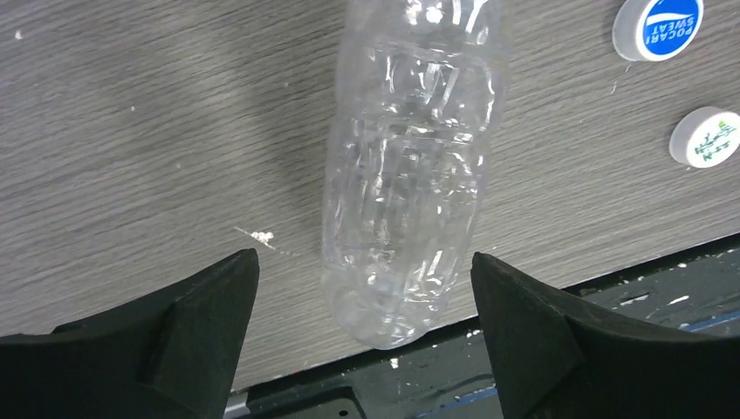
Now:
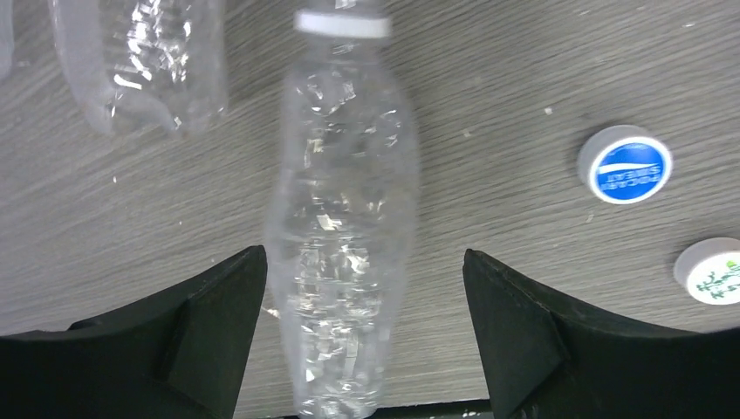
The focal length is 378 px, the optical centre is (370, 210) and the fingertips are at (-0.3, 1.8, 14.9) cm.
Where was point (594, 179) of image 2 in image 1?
[641, 32]
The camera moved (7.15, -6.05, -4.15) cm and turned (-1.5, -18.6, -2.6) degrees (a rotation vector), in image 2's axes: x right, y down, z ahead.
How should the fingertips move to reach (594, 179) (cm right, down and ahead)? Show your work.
Same point in image 1: (641, 32)
Lens distortion: small
Corrected for the turn = (641, 32) rotated by (1.5, 18.6, 2.6) degrees = (916, -34)
Disparity in x = 916 - 594 = 322 px
Pixels from centre = 916 - 370 = 546 px
Depth = (focal length * move right - pixels from centre * move ahead) / disparity = (378 * 7.15 - 546 * (-4.15)) / 322 = (2702.7 - (-2265.9)) / 322 = 4968.6 / 322 = 15.4 cm
Right of the camera = (x - centre x) * depth / focal length = (594 - 370) * 15.4 / 378 = 9.1 cm
Down from the camera = (y - centre y) * depth / focal length = (179 - 210) * 15.4 / 378 = -1.3 cm
Offset = (right, down, depth) - fingertips = (9.1, -1.3, 15.4) - (-0.3, 1.8, 14.9) = (9.4, -3.1, 0.5) cm
Between the fingers? no
